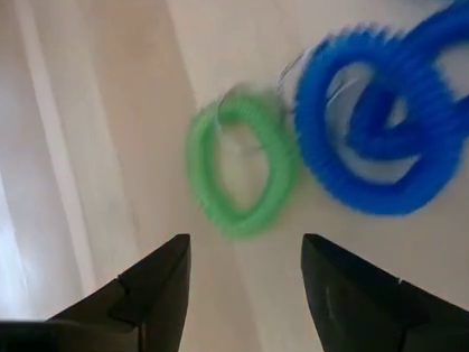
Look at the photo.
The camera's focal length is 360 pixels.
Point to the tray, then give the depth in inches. I can't tell, because I don't see any tray.
